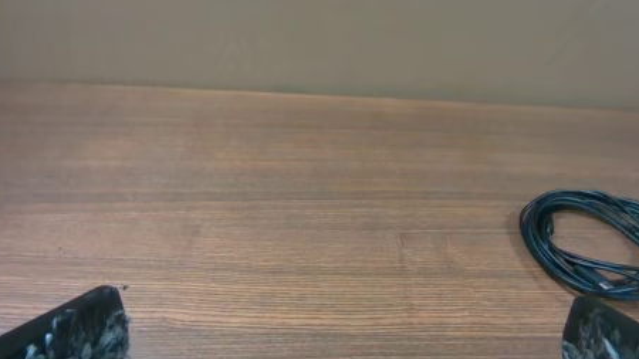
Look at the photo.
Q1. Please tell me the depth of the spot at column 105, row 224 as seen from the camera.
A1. ~38.6 centimetres

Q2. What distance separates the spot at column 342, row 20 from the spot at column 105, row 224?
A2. ~36.7 centimetres

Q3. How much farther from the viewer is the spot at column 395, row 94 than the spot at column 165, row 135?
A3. ~12.2 centimetres

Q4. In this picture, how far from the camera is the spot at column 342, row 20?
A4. ~57.6 centimetres

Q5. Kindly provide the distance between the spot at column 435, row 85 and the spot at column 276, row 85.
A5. ~21.9 centimetres

